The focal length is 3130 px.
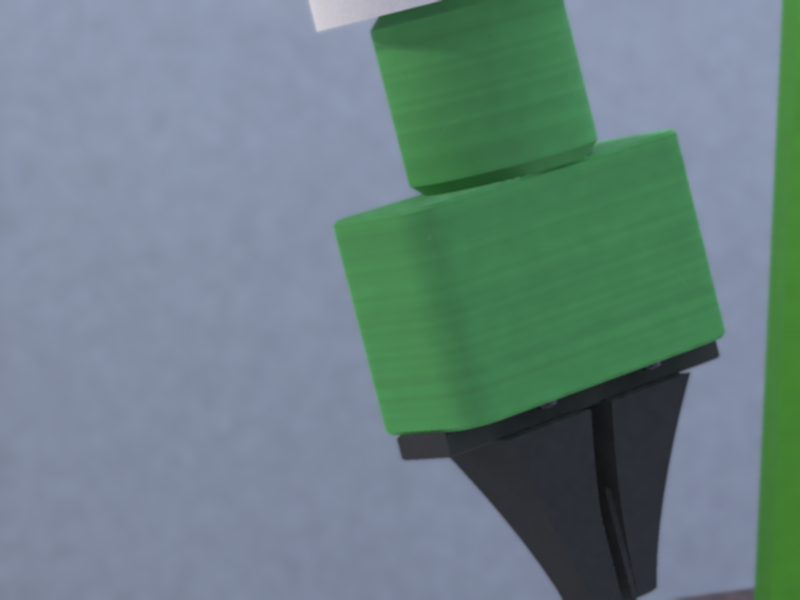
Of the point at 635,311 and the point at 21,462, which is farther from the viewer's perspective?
the point at 21,462

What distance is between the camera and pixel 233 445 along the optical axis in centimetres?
410.8

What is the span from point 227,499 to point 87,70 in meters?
0.608

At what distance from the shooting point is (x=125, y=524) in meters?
4.024

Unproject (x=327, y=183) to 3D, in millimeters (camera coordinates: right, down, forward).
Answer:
(-96, -154, 4146)

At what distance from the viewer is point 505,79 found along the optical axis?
0.724 m

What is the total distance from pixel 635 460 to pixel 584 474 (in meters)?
0.017

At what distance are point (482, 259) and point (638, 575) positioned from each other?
9.4cm

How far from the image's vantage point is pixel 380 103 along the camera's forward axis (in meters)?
4.181

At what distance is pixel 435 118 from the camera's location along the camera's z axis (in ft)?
2.392

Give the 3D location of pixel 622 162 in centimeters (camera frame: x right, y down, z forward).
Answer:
(5.3, -3.3, 74.6)

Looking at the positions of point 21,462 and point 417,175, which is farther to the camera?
point 21,462

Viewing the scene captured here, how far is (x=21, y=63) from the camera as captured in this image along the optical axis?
12.640 ft

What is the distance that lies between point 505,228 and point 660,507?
87 mm

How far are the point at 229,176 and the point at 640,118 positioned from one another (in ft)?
2.289

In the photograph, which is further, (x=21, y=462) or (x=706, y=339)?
(x=21, y=462)

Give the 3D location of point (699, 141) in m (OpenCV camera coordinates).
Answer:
(0.433, -0.229, 4.525)

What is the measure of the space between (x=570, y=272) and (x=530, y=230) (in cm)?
1.5

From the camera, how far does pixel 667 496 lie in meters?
4.573

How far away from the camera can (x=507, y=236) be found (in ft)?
2.372

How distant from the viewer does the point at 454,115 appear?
2.383 ft
